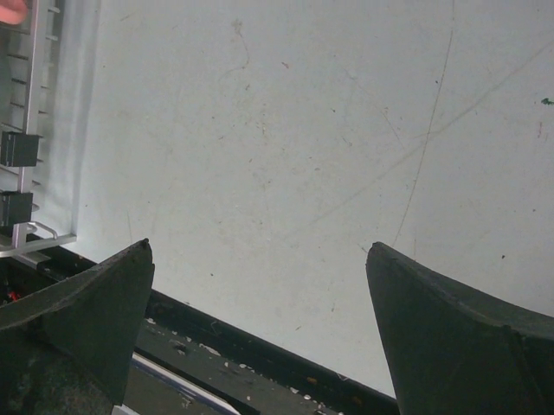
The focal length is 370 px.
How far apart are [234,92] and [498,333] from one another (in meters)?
0.294

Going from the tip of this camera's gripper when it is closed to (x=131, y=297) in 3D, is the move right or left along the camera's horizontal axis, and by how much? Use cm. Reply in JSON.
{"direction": "left", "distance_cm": 4.1}

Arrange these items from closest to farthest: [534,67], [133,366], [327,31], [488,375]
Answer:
[488,375]
[534,67]
[327,31]
[133,366]

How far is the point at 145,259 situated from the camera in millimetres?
140

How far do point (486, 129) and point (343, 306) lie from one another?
0.174m

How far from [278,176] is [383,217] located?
0.092 m

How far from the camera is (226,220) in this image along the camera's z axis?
1.134 ft

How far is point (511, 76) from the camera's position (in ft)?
0.833

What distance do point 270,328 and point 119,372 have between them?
0.244 m

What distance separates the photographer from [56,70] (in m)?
0.392

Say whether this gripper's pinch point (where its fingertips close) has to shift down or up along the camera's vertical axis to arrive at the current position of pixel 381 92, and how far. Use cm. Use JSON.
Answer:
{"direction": "up", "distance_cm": 10.4}

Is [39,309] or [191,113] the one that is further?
[191,113]

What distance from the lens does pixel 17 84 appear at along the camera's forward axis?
321mm

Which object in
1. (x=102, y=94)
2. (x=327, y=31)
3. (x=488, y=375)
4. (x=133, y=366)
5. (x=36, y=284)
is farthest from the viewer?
(x=36, y=284)

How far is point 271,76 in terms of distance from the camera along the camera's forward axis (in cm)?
31.1

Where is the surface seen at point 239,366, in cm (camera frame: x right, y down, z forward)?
(-3.7, 15.5, 36.2)

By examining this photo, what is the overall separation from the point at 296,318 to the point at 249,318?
0.047m

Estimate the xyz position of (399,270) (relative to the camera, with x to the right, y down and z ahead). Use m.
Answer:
(0.038, 0.019, 0.117)

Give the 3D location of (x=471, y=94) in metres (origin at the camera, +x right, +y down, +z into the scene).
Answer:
(0.135, -0.079, 0.264)

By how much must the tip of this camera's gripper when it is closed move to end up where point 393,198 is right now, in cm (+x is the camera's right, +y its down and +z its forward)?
(9.7, -2.4, 14.2)

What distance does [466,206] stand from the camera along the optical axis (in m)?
0.275

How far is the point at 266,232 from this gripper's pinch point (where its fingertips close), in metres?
0.184

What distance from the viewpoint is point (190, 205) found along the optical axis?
14.06 inches

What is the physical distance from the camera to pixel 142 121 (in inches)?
14.27

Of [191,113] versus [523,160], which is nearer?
[523,160]

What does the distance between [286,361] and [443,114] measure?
251 mm

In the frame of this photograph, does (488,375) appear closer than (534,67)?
Yes
